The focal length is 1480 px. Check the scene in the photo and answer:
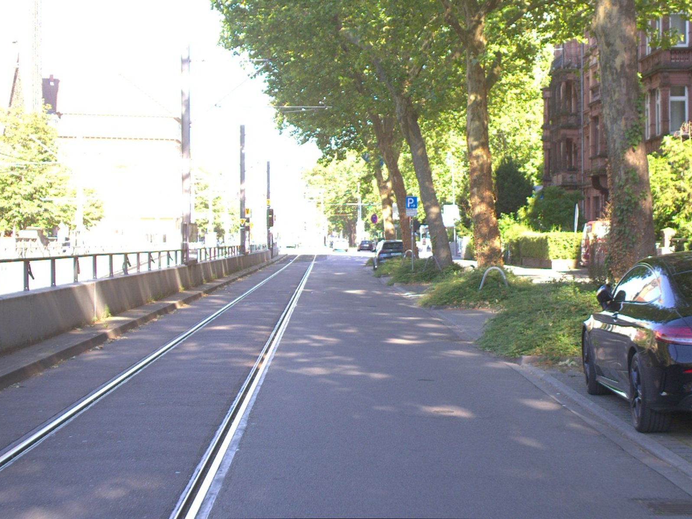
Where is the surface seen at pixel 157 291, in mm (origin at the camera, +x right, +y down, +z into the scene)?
(-4006, 681, 31418)

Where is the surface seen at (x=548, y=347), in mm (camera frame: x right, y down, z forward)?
(2452, 1058, 17988)

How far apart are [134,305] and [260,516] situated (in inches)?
791

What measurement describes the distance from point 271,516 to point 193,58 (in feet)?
115

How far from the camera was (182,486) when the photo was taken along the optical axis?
9.15m

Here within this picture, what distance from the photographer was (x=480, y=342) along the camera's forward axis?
22.8 meters

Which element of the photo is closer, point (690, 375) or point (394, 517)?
point (394, 517)

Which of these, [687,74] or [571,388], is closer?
[571,388]

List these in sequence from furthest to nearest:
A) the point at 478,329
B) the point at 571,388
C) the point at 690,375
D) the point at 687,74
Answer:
1. the point at 687,74
2. the point at 478,329
3. the point at 571,388
4. the point at 690,375

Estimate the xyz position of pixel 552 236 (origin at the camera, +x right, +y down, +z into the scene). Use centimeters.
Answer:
(916, -100, 6567)

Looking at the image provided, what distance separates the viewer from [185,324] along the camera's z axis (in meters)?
26.1

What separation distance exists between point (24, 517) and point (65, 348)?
34.9 feet

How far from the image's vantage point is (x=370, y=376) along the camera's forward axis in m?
16.4

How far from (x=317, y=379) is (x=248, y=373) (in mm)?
1109

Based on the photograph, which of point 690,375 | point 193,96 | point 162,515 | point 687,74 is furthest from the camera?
point 687,74

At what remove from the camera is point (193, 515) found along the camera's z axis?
830 centimetres

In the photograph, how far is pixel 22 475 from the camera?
9.53 metres

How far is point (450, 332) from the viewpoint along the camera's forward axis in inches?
989

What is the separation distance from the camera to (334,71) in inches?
2384

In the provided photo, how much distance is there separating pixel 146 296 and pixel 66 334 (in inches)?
349

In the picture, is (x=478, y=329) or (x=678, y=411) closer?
(x=678, y=411)

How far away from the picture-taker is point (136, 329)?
2401cm

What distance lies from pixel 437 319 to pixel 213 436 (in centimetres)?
1729
